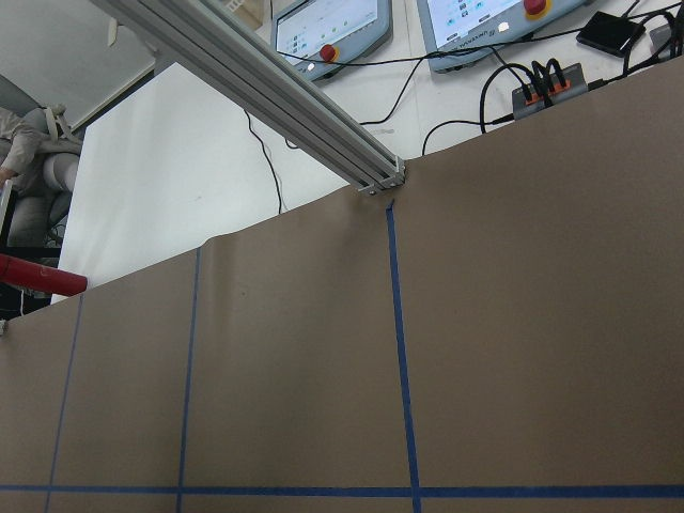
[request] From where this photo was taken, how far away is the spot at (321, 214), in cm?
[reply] 73.1cm from the camera.
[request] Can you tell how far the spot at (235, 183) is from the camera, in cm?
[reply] Somewhere near 105.9cm.
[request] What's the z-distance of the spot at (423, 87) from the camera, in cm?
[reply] Roughly 82.3cm from the viewpoint.
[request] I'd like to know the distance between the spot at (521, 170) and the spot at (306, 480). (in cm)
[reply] My estimate is 45.5cm.
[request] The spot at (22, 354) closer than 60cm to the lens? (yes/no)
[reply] no
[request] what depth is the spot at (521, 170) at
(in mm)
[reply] I'd say 563mm.
